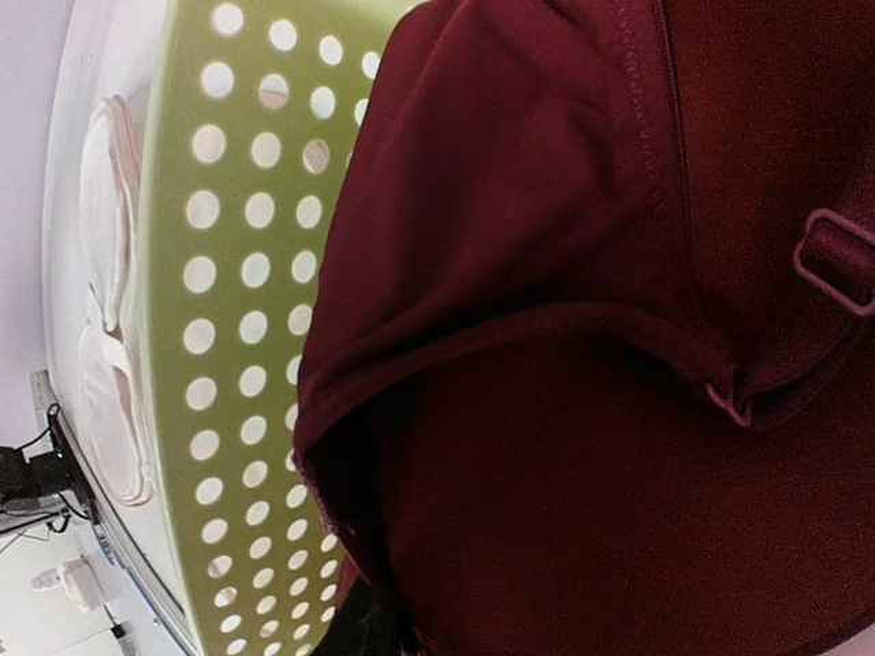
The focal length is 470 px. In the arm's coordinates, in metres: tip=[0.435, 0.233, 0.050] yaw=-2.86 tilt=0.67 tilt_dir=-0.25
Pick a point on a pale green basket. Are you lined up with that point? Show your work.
Pale green basket: pixel (263, 88)
Spot straight below the gripper: (446, 550)
Gap right in the picture ≈ -0.036 m
Gap up in the picture ≈ 0.104 m
Picture right, in the arm's axes = (cos(yaw), sin(yaw)) = (cos(-2.86), sin(-2.86)) = (-0.961, -0.278)
Picture up, in the arm's axes = (-sin(yaw), cos(yaw)) = (0.278, -0.961)
Move = gap right × picture right + gap up × picture up = -0.036 × (-0.961, -0.278) + 0.104 × (0.278, -0.961) = (0.064, -0.090) m
Target = tip + move = (0.435, 0.233) + (0.064, -0.090) = (0.499, 0.143) m
Length of the move = √(0.064² + (-0.090)²) = 0.110 m
Lined up (within 0.02 m)? 0.110 ≥ 0.02, so no
